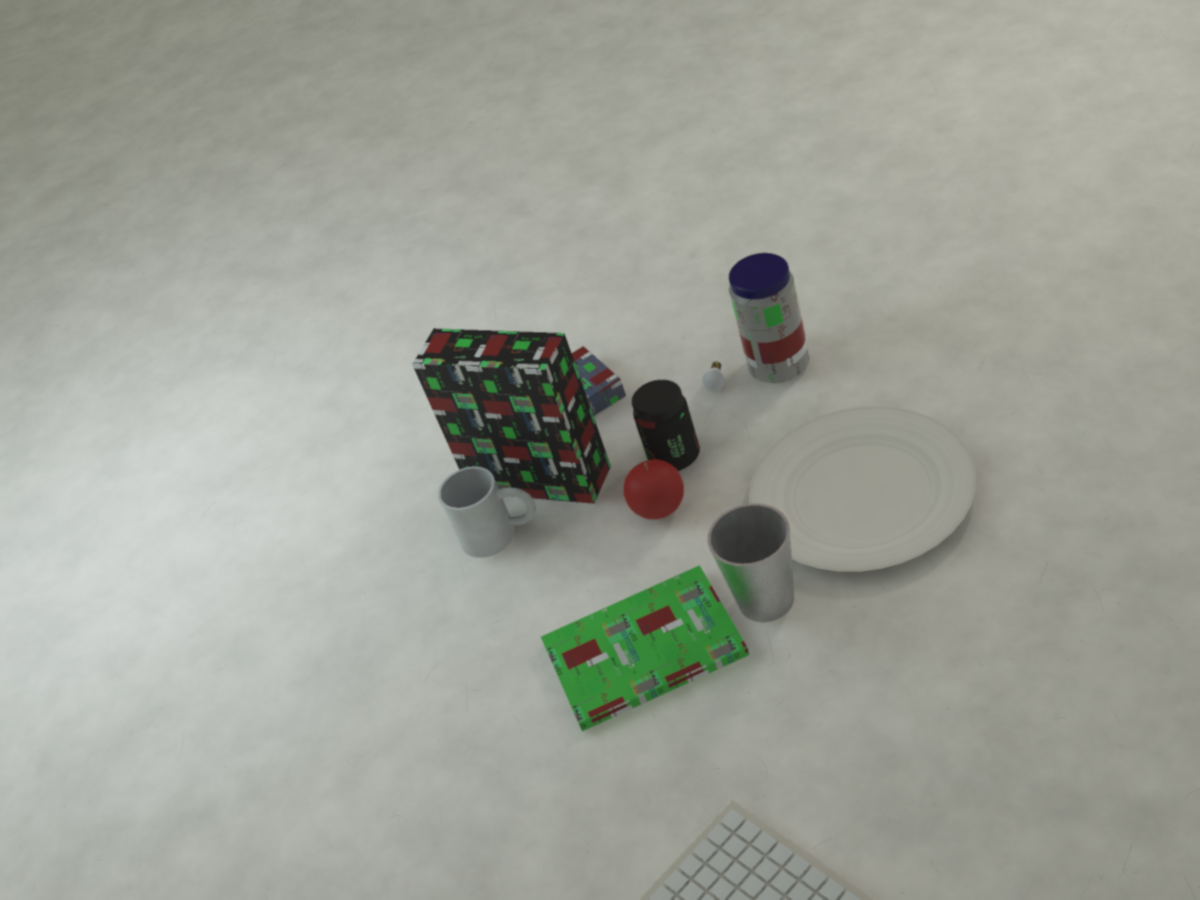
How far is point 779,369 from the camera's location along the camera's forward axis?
173.9 cm

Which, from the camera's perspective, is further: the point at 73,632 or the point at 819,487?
the point at 73,632

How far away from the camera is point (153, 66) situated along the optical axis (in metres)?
2.822

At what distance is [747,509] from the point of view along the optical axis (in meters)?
1.493

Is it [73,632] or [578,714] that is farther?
[73,632]

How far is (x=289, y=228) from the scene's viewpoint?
89.91 inches

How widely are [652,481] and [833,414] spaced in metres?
0.228

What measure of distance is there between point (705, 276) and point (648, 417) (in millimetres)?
367

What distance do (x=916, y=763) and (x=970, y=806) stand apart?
6.5 cm

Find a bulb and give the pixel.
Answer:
(713, 378)

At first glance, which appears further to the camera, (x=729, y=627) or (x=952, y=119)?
(x=952, y=119)

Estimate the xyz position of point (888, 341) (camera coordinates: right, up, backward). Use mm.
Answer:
(341, 128, -1764)

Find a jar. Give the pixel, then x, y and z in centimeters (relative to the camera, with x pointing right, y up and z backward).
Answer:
(768, 317), at (19.0, 15.0, -168.6)

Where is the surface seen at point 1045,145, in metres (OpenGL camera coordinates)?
(0.585, 0.400, -1.958)

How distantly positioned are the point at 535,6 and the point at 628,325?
94.0 cm

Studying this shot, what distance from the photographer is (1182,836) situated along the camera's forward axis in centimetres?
124.2

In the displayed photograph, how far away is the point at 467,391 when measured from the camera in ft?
5.322

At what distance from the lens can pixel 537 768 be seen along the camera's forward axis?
145.4 centimetres

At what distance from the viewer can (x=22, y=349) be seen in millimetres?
2229
